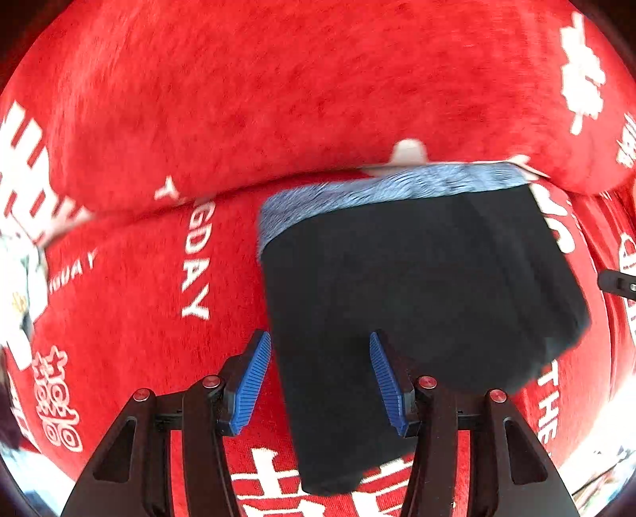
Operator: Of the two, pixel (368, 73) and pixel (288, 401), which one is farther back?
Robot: pixel (368, 73)
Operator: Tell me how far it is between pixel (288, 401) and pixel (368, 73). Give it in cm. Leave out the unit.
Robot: 24.0
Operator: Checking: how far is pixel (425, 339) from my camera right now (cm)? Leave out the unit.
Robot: 12.7
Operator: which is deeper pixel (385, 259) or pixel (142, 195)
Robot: pixel (142, 195)
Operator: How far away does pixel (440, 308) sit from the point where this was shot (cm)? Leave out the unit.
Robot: 13.4
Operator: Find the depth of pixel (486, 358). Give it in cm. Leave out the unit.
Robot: 11.6
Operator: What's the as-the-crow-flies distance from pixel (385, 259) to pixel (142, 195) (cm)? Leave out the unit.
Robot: 27.6
